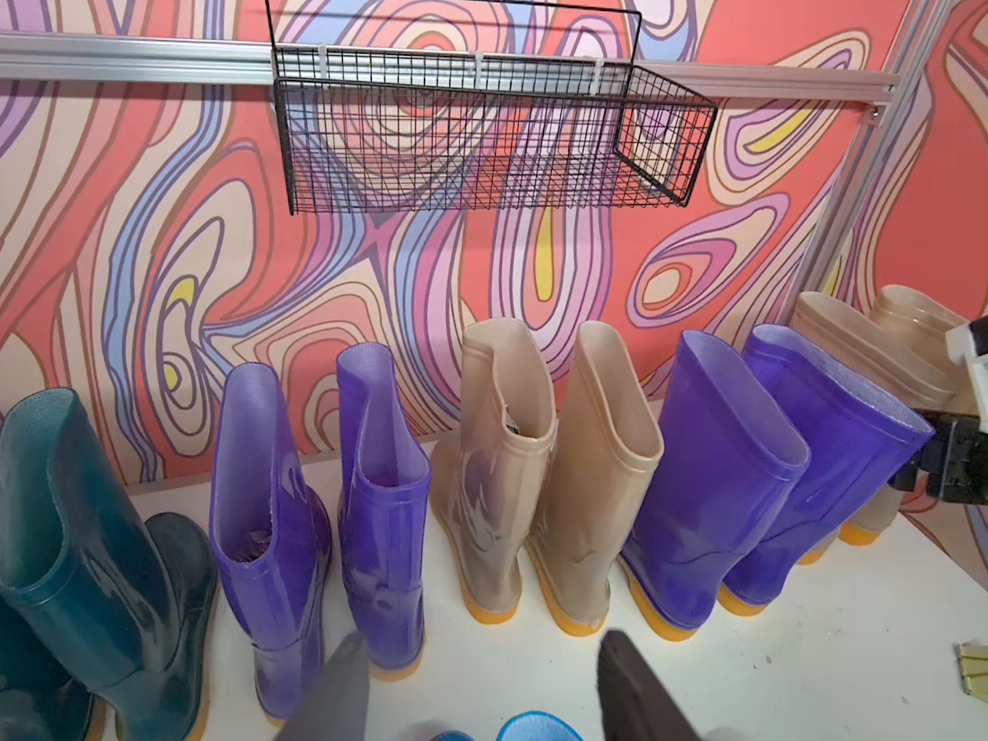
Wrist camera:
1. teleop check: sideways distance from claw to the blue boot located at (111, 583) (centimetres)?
About 24 centimetres to the left, I think.
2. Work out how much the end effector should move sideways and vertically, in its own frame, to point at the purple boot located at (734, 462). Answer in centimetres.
Aligning the claw with the purple boot located at (734, 462) in gripper coordinates takes 20 centimetres to the right and 16 centimetres down.
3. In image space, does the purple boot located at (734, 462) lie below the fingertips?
No.
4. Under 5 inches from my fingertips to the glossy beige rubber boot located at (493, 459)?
no
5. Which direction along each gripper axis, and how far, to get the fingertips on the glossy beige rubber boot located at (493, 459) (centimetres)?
Go 1 centimetre to the right, 16 centimetres down and 27 centimetres forward.
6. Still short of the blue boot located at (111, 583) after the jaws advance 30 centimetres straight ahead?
no
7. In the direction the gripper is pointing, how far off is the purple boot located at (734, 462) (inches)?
That'd be 11 inches.
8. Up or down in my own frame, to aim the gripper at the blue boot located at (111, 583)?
To aim directly at the blue boot located at (111, 583), the end effector must shift, in its own frame, down.
